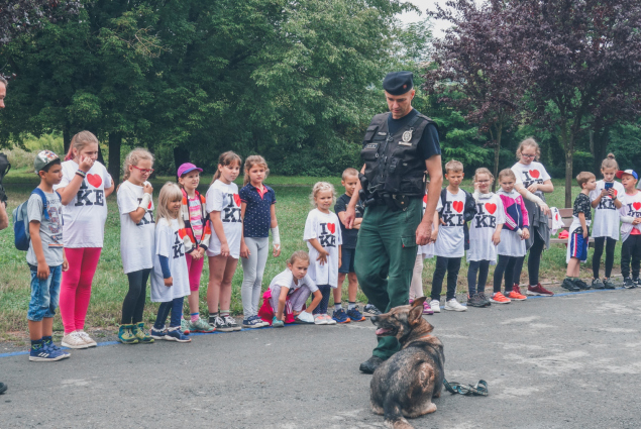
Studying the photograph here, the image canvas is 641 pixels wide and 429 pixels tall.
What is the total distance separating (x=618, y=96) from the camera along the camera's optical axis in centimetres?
1576

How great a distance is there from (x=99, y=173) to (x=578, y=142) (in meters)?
47.4

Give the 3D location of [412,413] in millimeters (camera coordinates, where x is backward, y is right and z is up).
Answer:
(-4412, 600, -1300)

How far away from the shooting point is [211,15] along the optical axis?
25.7 metres

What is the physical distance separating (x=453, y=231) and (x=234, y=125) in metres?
21.3

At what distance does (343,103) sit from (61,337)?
78.0 feet

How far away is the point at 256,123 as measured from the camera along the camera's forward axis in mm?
28891

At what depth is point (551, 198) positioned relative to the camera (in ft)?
89.6

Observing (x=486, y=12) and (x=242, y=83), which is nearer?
(x=486, y=12)

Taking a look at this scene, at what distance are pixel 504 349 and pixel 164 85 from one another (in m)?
21.2

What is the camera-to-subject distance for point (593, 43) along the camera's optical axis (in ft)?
49.2

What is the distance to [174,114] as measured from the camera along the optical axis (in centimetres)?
2491

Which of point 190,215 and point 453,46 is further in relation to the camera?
point 453,46

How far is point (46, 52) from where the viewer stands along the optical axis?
23256 millimetres

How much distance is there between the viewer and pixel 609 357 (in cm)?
602

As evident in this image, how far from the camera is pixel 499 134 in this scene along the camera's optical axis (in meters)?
23.1

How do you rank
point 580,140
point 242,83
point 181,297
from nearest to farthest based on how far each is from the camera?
1. point 181,297
2. point 242,83
3. point 580,140

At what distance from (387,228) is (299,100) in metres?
22.6

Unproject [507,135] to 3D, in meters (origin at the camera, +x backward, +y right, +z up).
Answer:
(-47.14, 12.98, 5.48)

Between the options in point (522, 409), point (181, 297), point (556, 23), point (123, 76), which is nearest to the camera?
point (522, 409)

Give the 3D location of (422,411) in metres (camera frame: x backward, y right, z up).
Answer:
(-4.46, 0.67, -1.30)

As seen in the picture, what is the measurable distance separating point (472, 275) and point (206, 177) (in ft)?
120

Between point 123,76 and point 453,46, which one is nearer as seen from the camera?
point 453,46
